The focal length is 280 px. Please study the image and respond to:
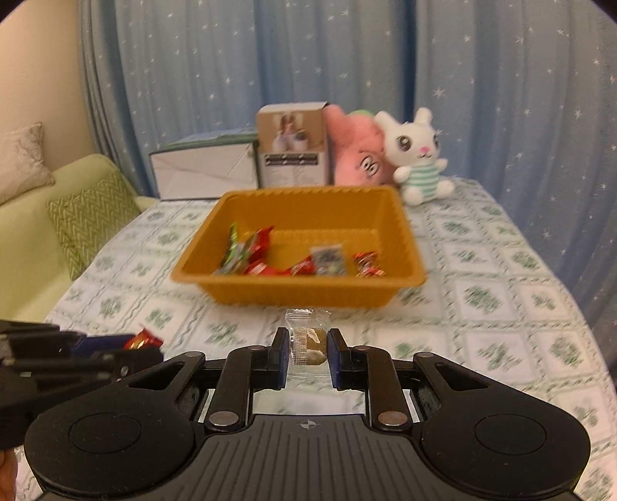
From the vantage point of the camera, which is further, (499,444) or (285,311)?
(285,311)

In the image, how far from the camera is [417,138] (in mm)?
463

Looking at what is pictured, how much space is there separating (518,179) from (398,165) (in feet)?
1.45

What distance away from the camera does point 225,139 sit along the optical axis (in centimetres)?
56.5

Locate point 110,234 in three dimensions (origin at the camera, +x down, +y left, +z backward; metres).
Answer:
(-0.138, 0.844, -1.024)

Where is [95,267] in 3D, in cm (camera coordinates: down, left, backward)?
(0.1, 39.1, -42.8)

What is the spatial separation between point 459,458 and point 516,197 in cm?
86.9

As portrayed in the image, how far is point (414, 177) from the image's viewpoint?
49.2cm

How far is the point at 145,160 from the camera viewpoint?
3.810 ft

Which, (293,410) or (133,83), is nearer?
(293,410)

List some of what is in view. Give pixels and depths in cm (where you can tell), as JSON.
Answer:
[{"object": "zigzag cushion", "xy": [93, 220], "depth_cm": 96.4}, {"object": "clear-wrapped brown candy", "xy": [311, 343]}]

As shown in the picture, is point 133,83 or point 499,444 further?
point 133,83

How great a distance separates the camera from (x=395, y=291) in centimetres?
29.5

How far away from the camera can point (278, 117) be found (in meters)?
0.50

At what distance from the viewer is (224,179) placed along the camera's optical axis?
57.9cm

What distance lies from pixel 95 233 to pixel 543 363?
139.6 cm

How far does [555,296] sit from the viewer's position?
11.66 inches

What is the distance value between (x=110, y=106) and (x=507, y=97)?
161.1cm
